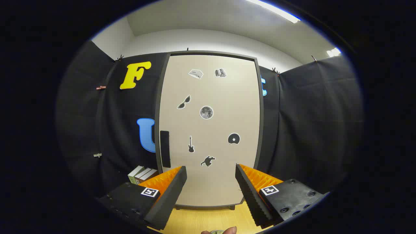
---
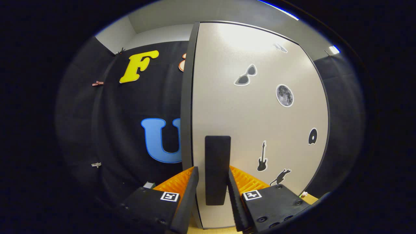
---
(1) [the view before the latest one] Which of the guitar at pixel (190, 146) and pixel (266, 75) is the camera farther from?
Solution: Pixel (266, 75), it's more distant.
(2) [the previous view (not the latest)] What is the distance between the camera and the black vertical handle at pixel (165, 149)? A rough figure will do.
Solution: It's about 0.31 m away.
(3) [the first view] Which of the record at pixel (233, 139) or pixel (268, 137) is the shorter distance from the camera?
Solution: Looks like the record at pixel (233, 139).
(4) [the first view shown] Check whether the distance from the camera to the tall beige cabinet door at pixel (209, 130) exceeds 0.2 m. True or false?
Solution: true
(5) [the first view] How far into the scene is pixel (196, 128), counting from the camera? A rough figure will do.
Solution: Depth: 0.33 m.
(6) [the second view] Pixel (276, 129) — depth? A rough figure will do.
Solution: About 0.15 m.
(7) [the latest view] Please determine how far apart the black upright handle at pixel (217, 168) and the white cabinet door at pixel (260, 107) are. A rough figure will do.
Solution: It's about 0.12 m.
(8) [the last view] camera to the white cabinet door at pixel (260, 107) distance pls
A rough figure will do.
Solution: I'd estimate 0.15 m.
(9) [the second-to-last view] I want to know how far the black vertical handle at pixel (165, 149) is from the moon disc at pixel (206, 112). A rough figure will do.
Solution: Straight line: 0.20 m.
